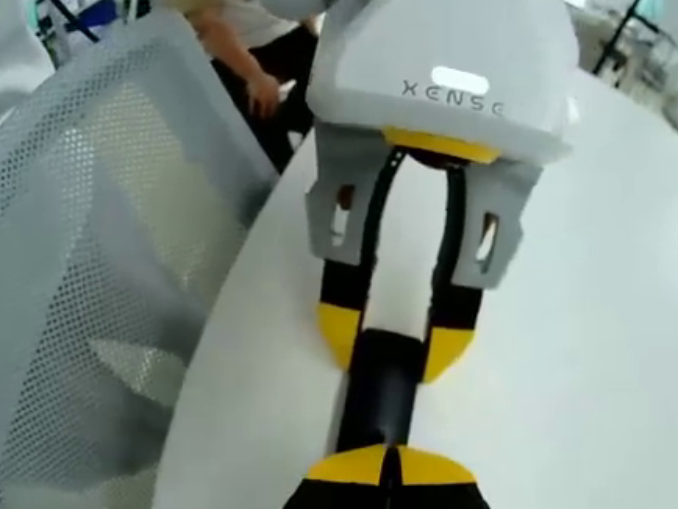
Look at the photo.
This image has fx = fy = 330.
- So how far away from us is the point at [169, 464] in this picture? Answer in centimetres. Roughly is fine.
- Maybe 15 centimetres.
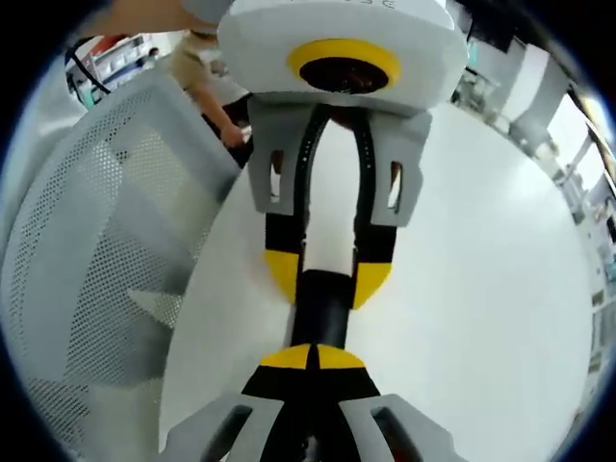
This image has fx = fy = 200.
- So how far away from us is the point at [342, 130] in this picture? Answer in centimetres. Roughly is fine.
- Maybe 25 centimetres.
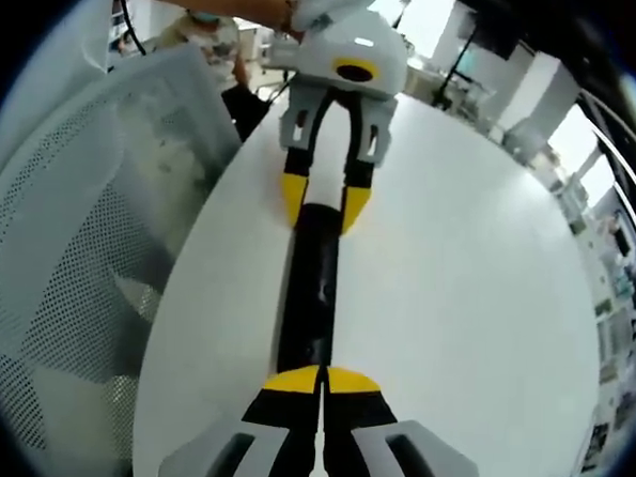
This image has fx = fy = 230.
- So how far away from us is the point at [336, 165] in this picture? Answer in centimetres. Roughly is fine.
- Maybe 27 centimetres.
